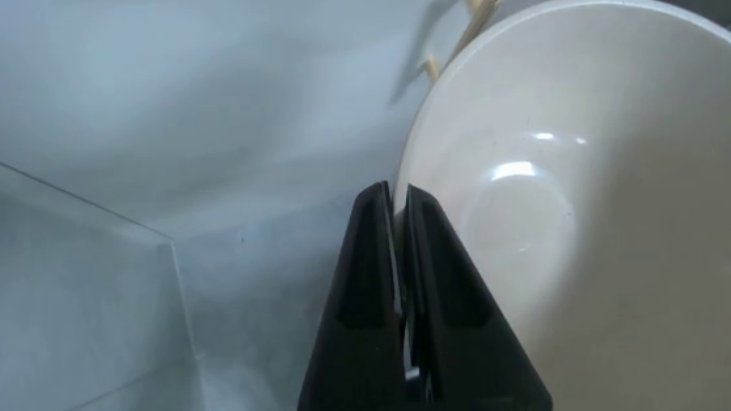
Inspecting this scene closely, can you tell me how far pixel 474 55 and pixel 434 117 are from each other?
2.0 centimetres

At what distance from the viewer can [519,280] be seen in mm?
168

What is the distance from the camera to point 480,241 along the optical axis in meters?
0.166

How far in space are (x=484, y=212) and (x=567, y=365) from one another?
0.215 ft

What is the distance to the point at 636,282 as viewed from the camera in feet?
0.535

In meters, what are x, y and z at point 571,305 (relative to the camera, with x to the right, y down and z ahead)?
(0.082, 0.040, 0.168)

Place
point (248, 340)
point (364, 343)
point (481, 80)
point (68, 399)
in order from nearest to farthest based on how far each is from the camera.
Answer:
point (364, 343)
point (481, 80)
point (68, 399)
point (248, 340)

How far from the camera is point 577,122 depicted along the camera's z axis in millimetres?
160

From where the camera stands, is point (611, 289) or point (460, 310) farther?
point (611, 289)

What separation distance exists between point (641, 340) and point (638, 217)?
4.6 centimetres

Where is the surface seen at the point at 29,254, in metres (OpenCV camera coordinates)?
(-0.291, 0.042, 0.364)

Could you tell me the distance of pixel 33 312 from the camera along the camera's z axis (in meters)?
0.357

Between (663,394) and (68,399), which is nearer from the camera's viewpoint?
(663,394)

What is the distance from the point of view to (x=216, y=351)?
83.7cm

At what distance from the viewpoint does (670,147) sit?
154 millimetres

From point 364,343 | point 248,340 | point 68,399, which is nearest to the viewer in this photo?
point 364,343

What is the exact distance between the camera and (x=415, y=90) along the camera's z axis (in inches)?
16.99

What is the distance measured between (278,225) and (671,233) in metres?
0.786

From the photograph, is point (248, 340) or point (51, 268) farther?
point (248, 340)

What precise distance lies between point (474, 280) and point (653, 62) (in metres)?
0.106

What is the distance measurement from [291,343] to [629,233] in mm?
786

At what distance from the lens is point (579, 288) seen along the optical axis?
0.169m

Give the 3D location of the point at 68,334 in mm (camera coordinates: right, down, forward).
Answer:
(-285, 124, 402)
